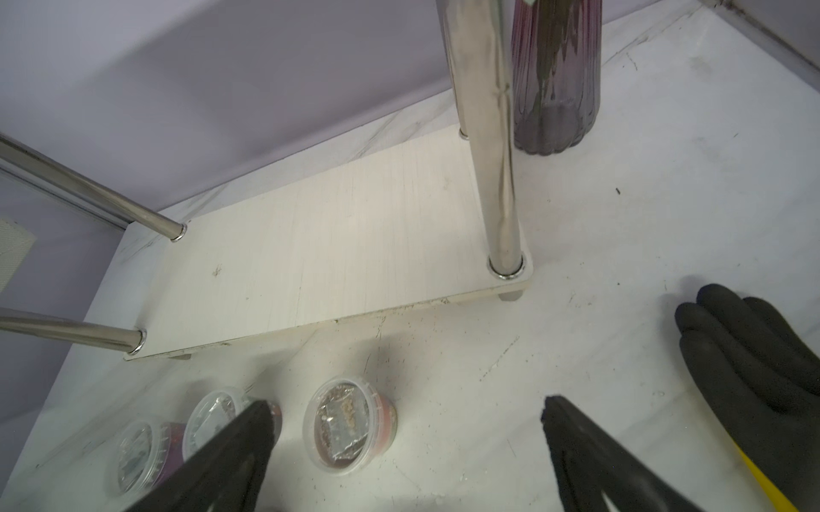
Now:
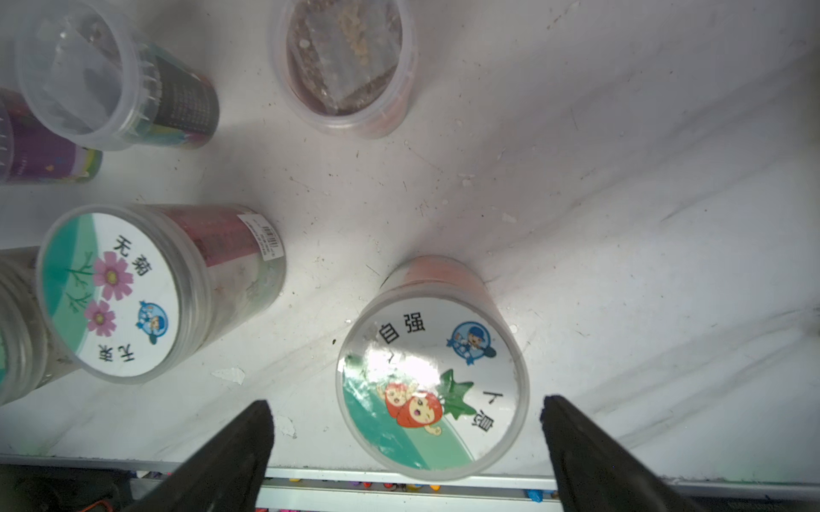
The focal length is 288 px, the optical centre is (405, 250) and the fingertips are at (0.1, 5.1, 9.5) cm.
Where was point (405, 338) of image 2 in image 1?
out of view
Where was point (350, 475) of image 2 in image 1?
out of view
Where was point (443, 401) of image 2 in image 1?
out of view
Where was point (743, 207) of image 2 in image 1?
out of view
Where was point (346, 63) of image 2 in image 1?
[343, 431]
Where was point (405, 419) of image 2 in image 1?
out of view
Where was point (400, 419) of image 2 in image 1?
out of view
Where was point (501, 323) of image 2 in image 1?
out of view
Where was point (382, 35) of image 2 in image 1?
[361, 416]
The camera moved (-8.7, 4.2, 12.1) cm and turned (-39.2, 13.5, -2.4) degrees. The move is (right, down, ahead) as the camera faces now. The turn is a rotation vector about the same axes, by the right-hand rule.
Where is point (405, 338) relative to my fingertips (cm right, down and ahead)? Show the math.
Match in image 1: out of view, so can't triangulate
Estimated depth ≈ 12.3 cm
Right of the camera ≈ 0.0 cm
Down from the camera ≈ 3.5 cm
From the fingertips = (right, down, depth) - fingertips = (0.0, 3.5, 12.3) - (0.1, 5.1, 9.5) = (-0.1, -1.6, 2.8) cm
Between the fingers? no
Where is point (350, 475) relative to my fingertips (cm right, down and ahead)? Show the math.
Match in image 1: out of view, so can't triangulate
Estimated depth ≈ 23.9 cm
Right of the camera ≈ -4.6 cm
Down from the camera ≈ 17.5 cm
From the fingertips = (right, down, depth) - fingertips = (-4.6, 17.5, 23.9) - (0.1, 5.1, 9.5) = (-4.7, 12.4, 14.4) cm
Between the fingers? no
